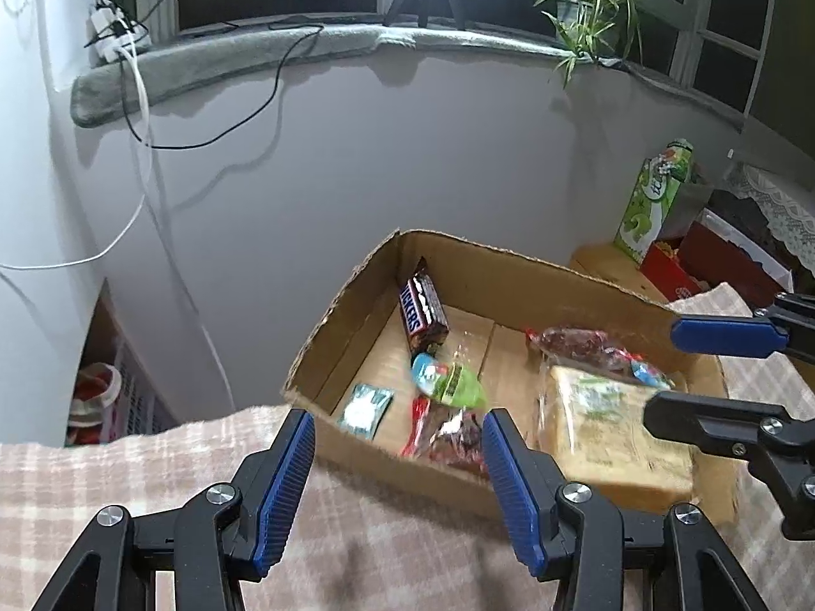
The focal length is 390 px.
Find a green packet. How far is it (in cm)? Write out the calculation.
Position in the image: (455, 383)
Edges: (411, 371), (485, 396)
Size in the image = sqrt((485 - 411)**2 + (396 - 371)**2) = 78 px
Physical size ~ 4.9 cm
Depth = focal length * physical size / size in the image = 390 * 4.9 / 78 = 24.5 cm
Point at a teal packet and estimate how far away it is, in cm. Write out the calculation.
Position in the image: (366, 410)
Edges: (348, 400), (383, 417)
Size in the image = sqrt((383 - 348)**2 + (417 - 400)**2) = 39 px
Physical size ~ 2.4 cm
Depth = focal length * physical size / size in the image = 390 * 2.4 / 39 = 24.0 cm
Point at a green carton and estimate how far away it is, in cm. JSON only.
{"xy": [654, 205], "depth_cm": 75.1}
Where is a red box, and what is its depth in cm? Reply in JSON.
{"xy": [670, 271], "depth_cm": 73.3}
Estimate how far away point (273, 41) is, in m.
0.390
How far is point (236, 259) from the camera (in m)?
0.598
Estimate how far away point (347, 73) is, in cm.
45.9
